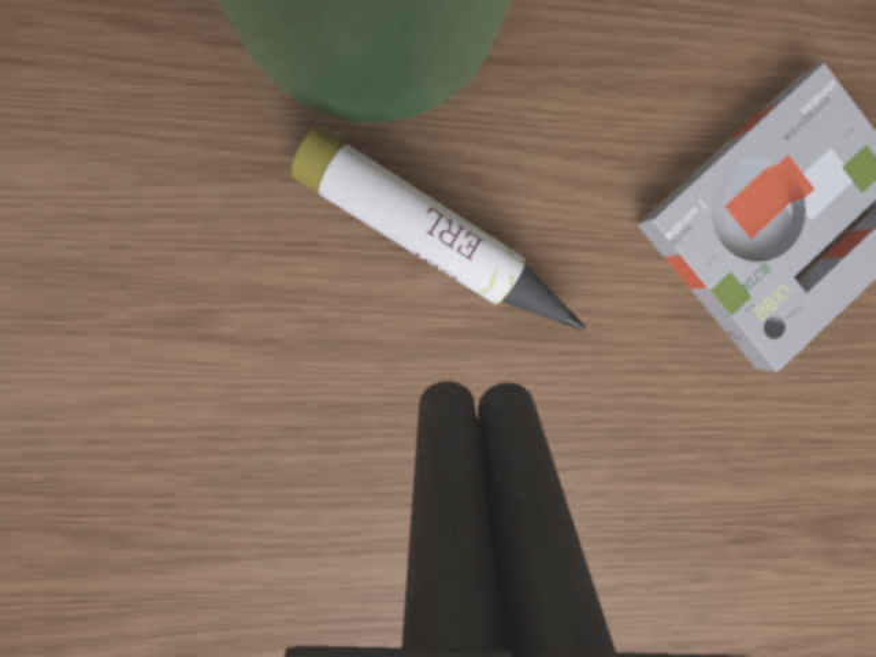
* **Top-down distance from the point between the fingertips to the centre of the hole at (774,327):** 12.2 centimeters
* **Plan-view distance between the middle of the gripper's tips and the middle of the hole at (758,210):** 12.9 centimeters
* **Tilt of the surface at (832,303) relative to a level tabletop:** 0 degrees
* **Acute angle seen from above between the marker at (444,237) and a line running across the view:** 31 degrees
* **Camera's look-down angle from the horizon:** 84 degrees
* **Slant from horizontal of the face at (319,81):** 89 degrees
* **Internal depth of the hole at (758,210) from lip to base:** 0.6 centimeters
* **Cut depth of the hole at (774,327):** 0.6 centimeters
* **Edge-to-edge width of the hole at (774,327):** 0.9 centimeters
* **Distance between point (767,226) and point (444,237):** 12.4 centimeters
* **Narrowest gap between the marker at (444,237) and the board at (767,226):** 4.2 centimeters
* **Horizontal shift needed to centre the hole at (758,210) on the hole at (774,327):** 4.3 centimeters
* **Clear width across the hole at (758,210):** 3.7 centimeters
